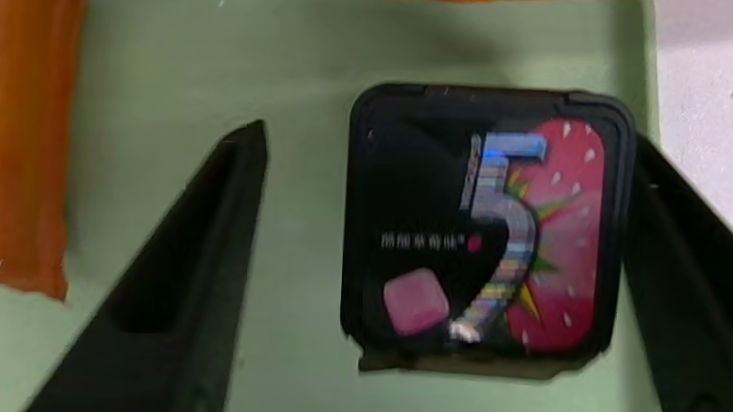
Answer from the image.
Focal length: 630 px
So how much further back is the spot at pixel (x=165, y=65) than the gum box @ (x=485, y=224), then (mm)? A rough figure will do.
About 90 millimeters further away.
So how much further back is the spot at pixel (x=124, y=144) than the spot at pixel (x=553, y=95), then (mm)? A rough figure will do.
About 94 millimeters further away.
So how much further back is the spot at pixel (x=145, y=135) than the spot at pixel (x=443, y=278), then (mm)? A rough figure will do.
About 91 millimeters further away.
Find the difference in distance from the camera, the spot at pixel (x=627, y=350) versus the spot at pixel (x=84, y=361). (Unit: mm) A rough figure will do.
103 millimeters farther.
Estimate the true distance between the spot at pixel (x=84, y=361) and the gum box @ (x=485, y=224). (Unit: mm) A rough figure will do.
Close to 57 millimeters.
